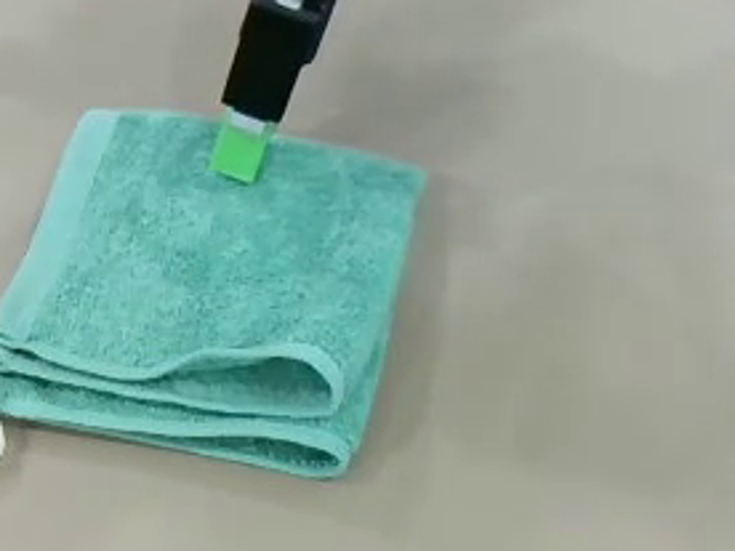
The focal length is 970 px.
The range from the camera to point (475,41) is 58.9 cm.
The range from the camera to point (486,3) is 62.2 cm.
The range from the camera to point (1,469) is 35.9 cm.
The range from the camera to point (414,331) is 43.0 cm.
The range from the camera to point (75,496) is 35.6 cm.
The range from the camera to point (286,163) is 47.9 cm.
